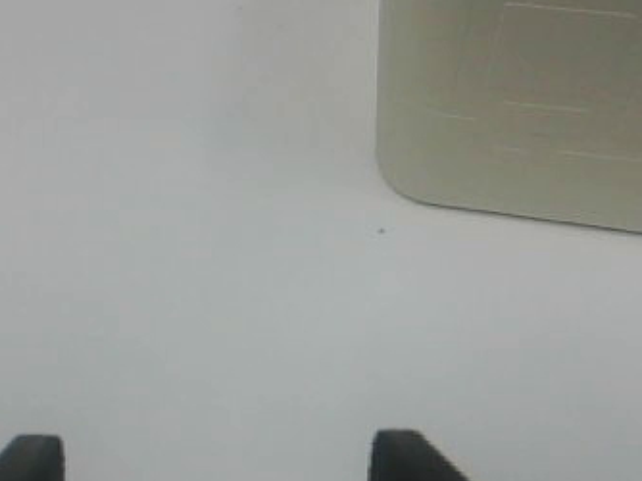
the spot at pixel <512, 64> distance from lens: 0.397 meters
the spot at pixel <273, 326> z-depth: 0.424 meters
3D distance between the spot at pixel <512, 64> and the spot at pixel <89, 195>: 0.207 meters
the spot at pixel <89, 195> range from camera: 0.466 meters
